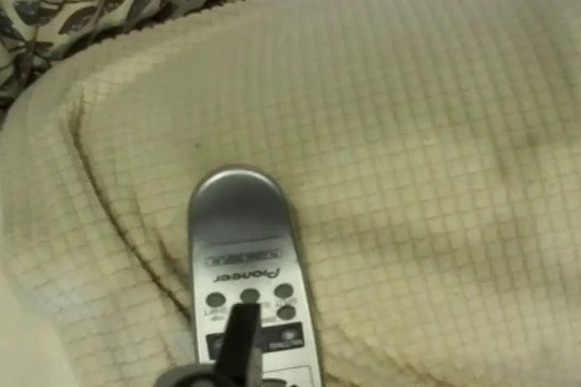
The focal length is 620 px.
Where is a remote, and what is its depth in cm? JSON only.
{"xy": [239, 226], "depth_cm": 21.5}
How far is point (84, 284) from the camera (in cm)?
23.4
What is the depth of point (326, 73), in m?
0.261
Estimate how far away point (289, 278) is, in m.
0.219
